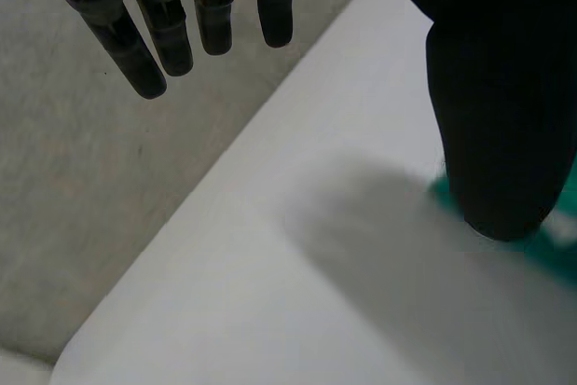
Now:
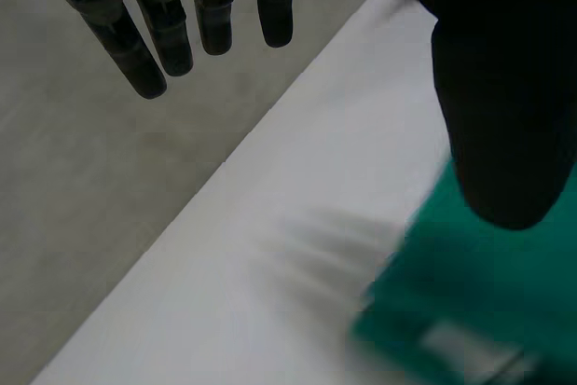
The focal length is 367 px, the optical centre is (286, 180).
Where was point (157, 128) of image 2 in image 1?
[238, 10]
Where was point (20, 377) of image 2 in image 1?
[125, 252]
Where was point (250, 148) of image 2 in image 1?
[338, 33]
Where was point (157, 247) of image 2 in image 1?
[241, 140]
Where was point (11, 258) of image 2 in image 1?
[108, 144]
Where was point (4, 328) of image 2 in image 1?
[108, 208]
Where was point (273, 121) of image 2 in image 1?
[365, 1]
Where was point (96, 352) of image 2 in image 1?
[190, 233]
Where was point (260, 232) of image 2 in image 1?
[360, 110]
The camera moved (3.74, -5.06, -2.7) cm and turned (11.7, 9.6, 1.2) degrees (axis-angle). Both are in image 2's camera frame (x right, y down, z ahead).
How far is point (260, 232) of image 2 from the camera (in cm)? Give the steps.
Match in image 1: (360, 110)
Lens distortion: small
With the camera's turn undone = (360, 110) rotated by (-11.7, -9.6, -1.2) degrees = (296, 186)
Disparity in y = 186 - 232 = -46 px
Pixels from centre = 186 - 180 = 6 px
Depth = (focal length · move down - pixels from centre · move ahead) / disparity = (367 · (-5.06) - 6 · (-2.7)) / (-46) = (-1857.02 - (-16.2)) / (-46) = -1840.82 / (-46) = 40.0 cm
